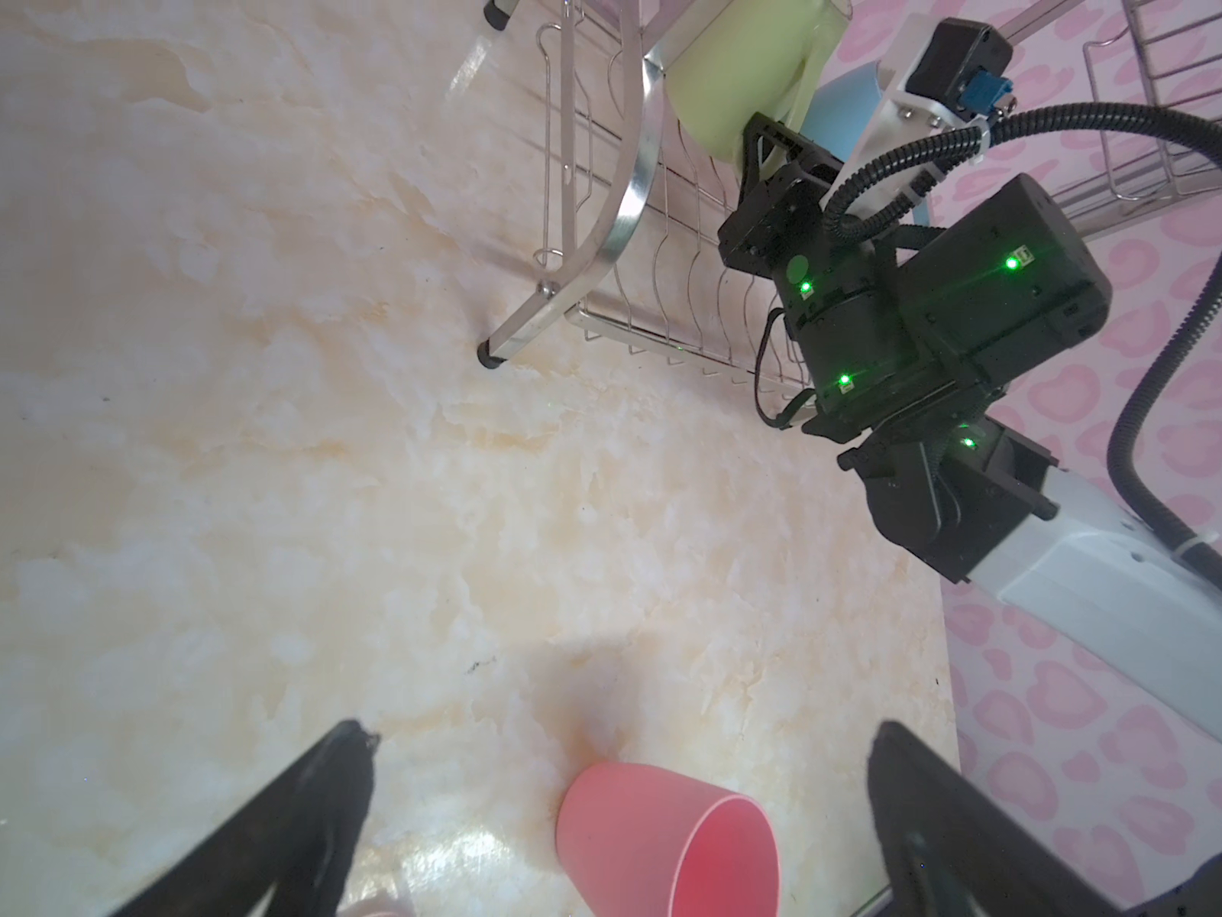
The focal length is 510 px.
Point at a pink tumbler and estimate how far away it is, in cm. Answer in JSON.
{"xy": [667, 845], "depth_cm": 22.5}
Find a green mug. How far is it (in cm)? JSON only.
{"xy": [753, 62], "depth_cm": 33.2}
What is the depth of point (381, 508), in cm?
25.9
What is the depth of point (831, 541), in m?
0.532
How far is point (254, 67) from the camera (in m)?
0.252
